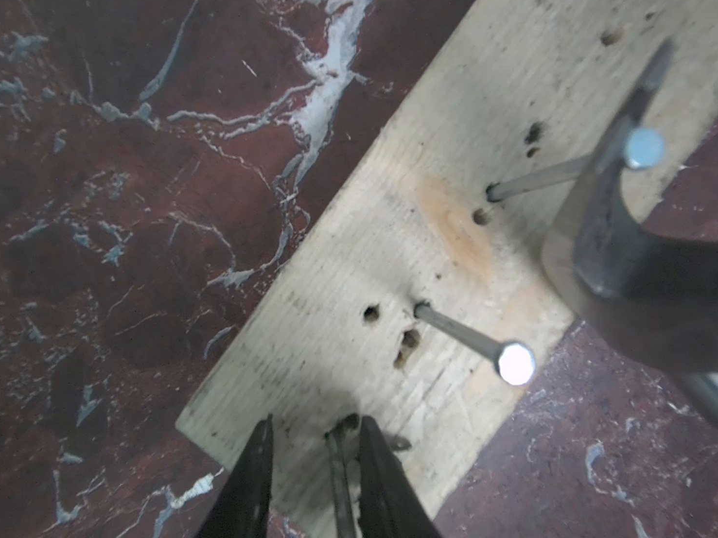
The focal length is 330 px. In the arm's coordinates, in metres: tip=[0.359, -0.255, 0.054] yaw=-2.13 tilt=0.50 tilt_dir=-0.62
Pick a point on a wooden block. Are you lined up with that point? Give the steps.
Wooden block: at (547, 50)
Going straight down, the gripper lands at: (315, 424)
Error right in the image ≈ 0.072 m
Error up in the image ≈ 0.106 m
Image right, in the arm's axes = (cos(yaw), sin(yaw)) = (cos(-2.13), sin(-2.13)) = (-0.531, -0.848)
Image up, in the arm's axes = (-sin(yaw), cos(yaw)) = (0.848, -0.531)
Move = error right * image right + error up * image up = 0.072 * (-0.531, -0.848) + 0.106 * (0.848, -0.531) = (0.052, -0.117) m
Goal = tip + move = (0.359, -0.255) + (0.052, -0.117) = (0.411, -0.372) m
Distance to move = sqrt(0.052^2 + (-0.117)^2) = 0.128 m
Lined up (within 0.02 m)? 0.128 >= 0.02, so no
